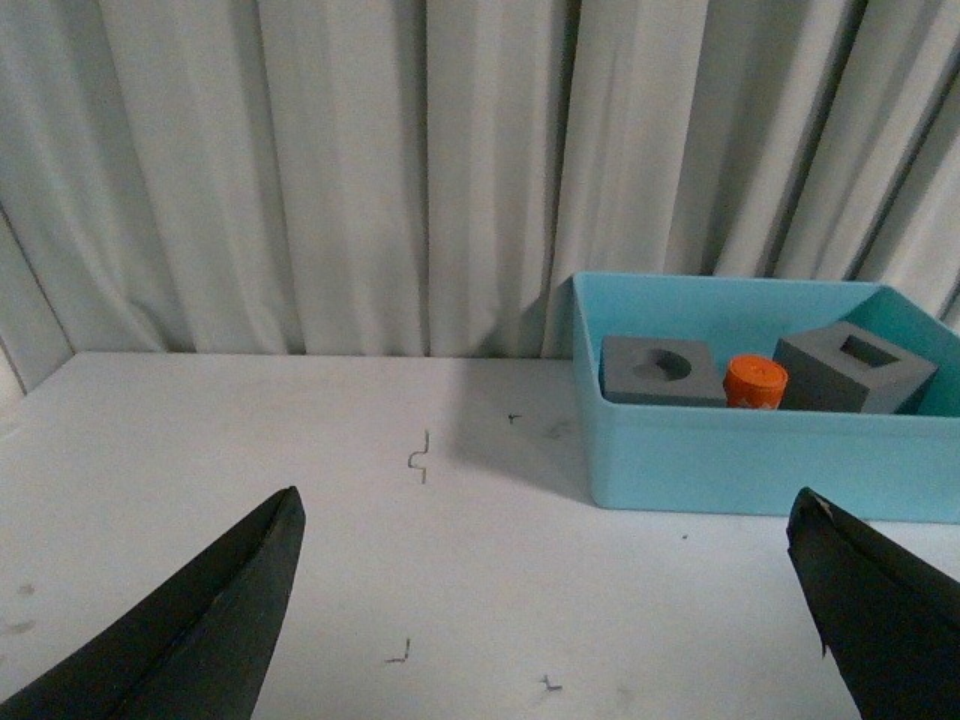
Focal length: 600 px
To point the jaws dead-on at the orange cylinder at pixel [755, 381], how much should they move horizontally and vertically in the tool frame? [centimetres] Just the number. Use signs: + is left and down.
(-21.2, 17.8)
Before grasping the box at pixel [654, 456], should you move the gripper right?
Yes
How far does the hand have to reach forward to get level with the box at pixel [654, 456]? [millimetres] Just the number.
263
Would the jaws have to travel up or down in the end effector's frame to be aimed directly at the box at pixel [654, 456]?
down
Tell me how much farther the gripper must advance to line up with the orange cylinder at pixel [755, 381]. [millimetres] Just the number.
330
